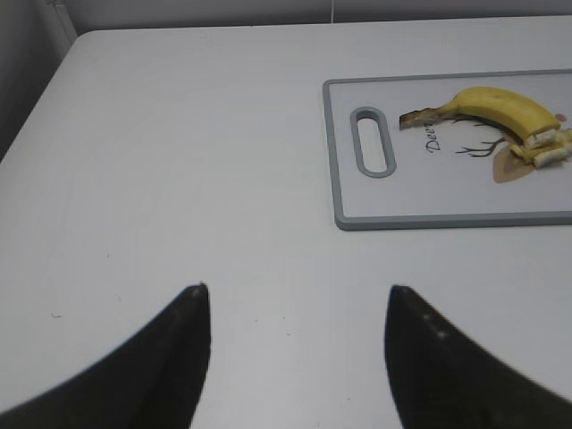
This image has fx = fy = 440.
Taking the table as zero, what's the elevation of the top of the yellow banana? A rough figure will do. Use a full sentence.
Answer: The top of the yellow banana is 0.03 meters above the table.
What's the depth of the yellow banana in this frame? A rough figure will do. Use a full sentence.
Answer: Along the camera's viewing axis, the yellow banana is 0.45 meters out.
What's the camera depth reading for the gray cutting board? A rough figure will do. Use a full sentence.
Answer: Looking through the camera, the gray cutting board is about 0.44 meters away.
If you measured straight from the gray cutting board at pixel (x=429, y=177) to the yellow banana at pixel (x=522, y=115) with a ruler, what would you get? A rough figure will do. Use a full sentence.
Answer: Taking depth into account, the gray cutting board at pixel (x=429, y=177) and the yellow banana at pixel (x=522, y=115) are 0.12 meters apart.
